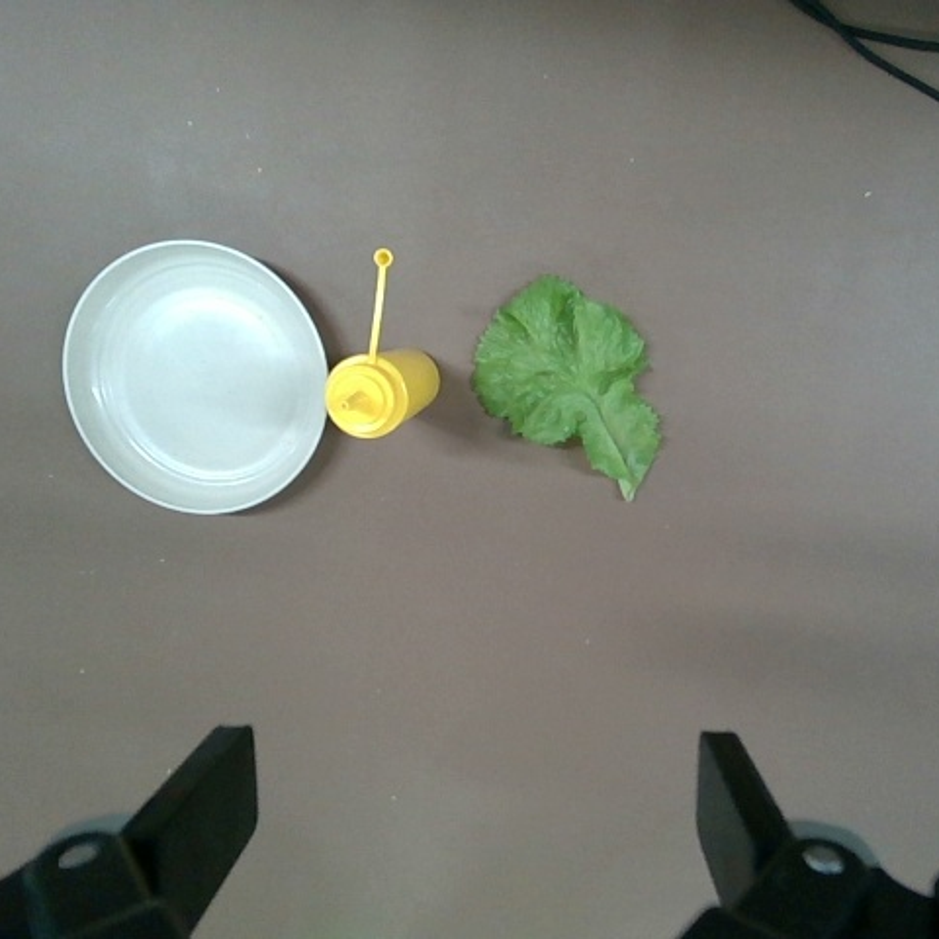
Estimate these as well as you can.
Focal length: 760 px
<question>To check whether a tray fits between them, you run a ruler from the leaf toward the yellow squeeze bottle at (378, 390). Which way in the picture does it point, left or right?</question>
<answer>left</answer>
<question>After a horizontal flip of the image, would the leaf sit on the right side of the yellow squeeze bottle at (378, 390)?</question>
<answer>no</answer>
